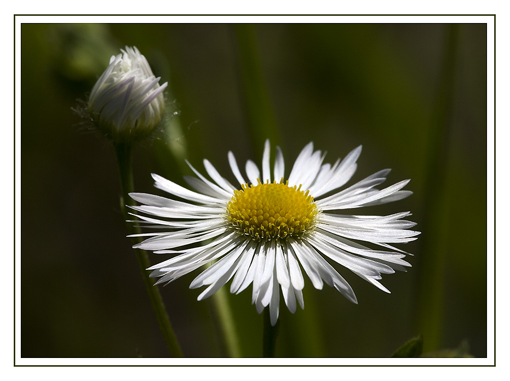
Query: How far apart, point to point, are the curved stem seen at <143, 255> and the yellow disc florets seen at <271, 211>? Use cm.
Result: 1
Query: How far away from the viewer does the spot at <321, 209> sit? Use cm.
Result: 6
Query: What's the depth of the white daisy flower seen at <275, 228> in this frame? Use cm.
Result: 6
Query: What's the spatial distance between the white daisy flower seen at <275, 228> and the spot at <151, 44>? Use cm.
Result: 3
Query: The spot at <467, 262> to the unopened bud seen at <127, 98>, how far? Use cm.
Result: 5
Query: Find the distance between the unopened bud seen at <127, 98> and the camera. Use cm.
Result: 5
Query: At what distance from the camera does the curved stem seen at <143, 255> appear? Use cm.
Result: 5
